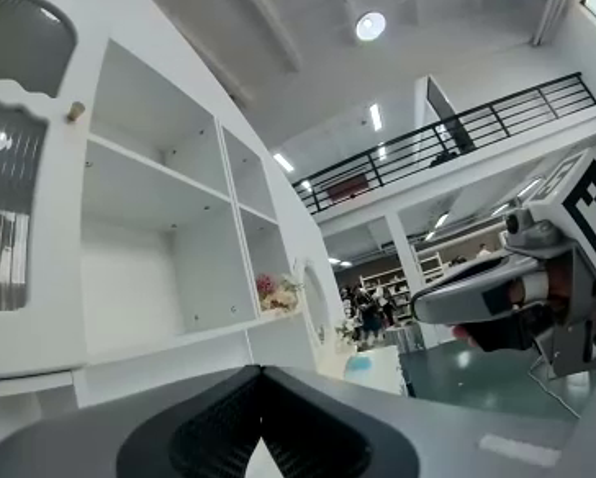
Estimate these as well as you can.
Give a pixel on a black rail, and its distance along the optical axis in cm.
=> (451, 138), 433.2 cm
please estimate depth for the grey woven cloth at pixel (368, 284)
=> I'd need a view that shows the grey woven cloth, and this one doesn't.
